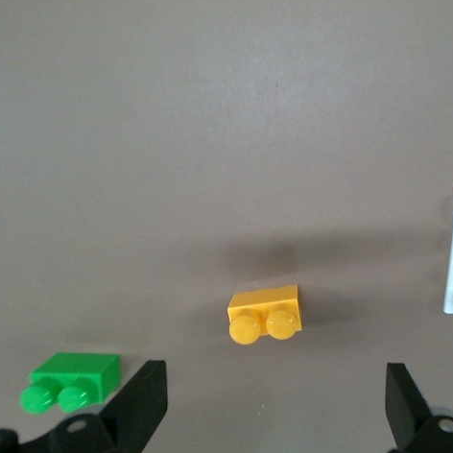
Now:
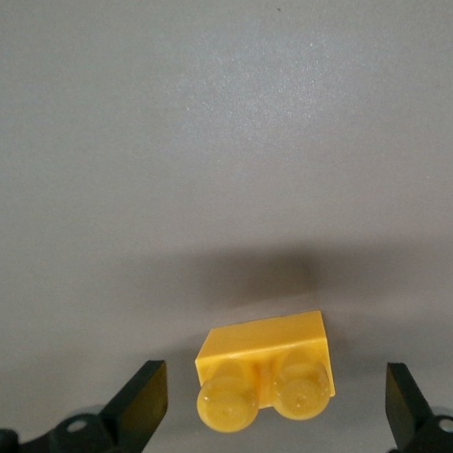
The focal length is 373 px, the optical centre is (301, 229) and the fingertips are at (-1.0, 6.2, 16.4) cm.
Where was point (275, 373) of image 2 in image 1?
[269, 316]
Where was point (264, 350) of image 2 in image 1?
[264, 304]
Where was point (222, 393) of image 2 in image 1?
[242, 324]
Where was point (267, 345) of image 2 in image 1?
[266, 301]
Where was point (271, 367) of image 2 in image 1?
[267, 313]
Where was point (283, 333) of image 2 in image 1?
[275, 295]
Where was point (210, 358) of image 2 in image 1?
[235, 308]
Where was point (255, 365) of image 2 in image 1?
[259, 312]
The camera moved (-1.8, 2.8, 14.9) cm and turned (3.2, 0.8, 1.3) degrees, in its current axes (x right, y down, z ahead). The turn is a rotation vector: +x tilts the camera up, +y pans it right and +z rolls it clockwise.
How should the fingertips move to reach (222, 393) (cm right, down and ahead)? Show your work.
Same point in image 1: (242, 324)
Lens distortion: small
Without the rotation = (242, 324) rotated by (-3.2, -0.8, -1.3) degrees = (238, 348)
Shift in y = 348 - 393 = -45 px
Pixels from centre = 348 - 229 = 119 px
Depth = (focal length * move down - pixels from centre * move ahead) / shift = (373 * 2.8 - 119 * 14.9) / (-45) = (1044.4 - 1773.1) / (-45) = -728.7 / (-45) = 16.2 cm
Right of the camera = (x - centre x) * depth / focal length = (222 - 301) * 16.2 / 373 = -3.4 cm
Down from the camera = (y - centre y) * depth / focal length = (393 - 229) * 16.2 / 373 = 7.1 cm
Offset = (right, down, depth) - fingertips = (-3.4, 7.1, 16.2) - (-1.0, 6.2, 16.4) = (-2.4, 0.9, -0.2) cm
Is that point where the fingertips would close? maybe
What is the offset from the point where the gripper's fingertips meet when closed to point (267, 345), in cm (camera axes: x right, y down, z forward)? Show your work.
Same point in image 1: (266, 301)
Lens distortion: small
Without the rotation = (266, 301) rotated by (-3.2, -0.8, -1.3) degrees = (262, 324)
Shift in y = 324 - 345 = -21 px
Pixels from centre = 324 - 229 = 95 px
Depth = (focal length * move down - pixels from centre * move ahead) / shift = (373 * 2.8 - 95 * 14.9) / (-21) = (1044.4 - 1415.5) / (-21) = -371.1 / (-21) = 17.7 cm
Right of the camera = (x - centre x) * depth / focal length = (267 - 301) * 17.7 / 373 = -1.6 cm
Down from the camera = (y - centre y) * depth / focal length = (345 - 229) * 17.7 / 373 = 5.5 cm
Offset = (right, down, depth) - fingertips = (-1.6, 5.5, 17.7) - (-1.0, 6.2, 16.4) = (-0.6, -0.7, 1.3) cm
Is that point where the fingertips would close? no
